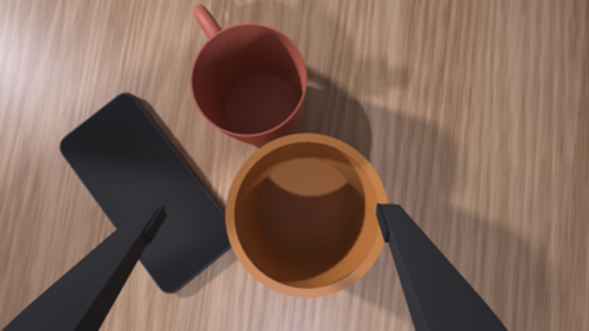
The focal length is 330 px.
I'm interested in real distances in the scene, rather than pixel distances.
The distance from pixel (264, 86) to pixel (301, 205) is 103 mm.
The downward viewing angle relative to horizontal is 84°.
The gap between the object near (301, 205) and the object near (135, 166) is 12 mm.
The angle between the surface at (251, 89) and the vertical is 90°.
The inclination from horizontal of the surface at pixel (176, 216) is 0°.
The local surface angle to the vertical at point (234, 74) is 6°.
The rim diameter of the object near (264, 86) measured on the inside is 70 mm.
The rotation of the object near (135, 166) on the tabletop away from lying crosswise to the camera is 51°.
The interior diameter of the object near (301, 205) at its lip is 82 mm.
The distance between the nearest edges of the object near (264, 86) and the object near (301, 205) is 7 mm.
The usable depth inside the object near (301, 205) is 79 mm.
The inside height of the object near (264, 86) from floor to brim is 69 mm.
